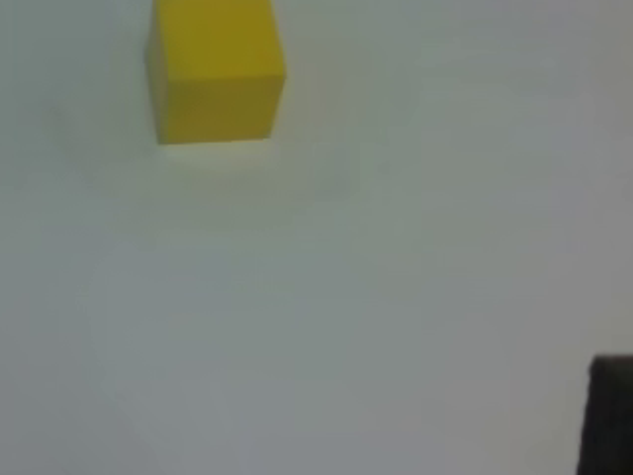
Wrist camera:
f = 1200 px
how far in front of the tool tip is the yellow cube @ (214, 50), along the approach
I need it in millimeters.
269 mm
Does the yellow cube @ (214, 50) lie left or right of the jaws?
right
